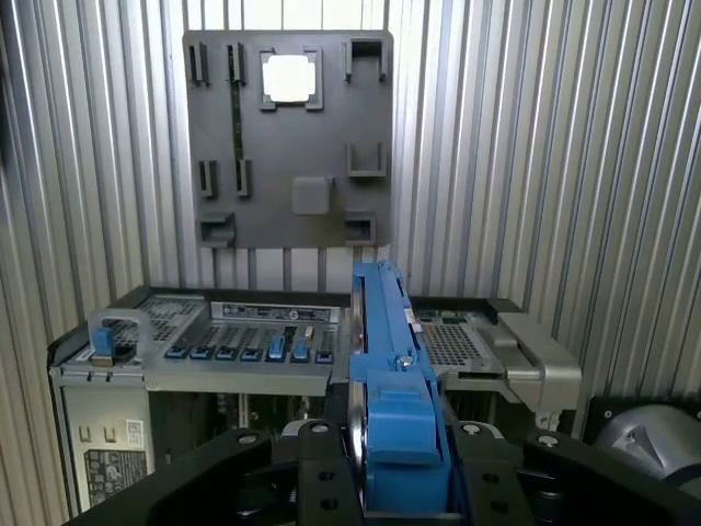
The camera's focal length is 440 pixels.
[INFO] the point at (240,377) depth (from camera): 0.334 m
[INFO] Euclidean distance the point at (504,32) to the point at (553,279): 0.274 m
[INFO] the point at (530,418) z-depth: 0.429 m
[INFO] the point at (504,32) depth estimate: 0.445 m
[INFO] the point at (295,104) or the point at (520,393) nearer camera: The point at (520,393)
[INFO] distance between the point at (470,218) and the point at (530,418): 0.217 m
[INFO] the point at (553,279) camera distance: 0.500 m
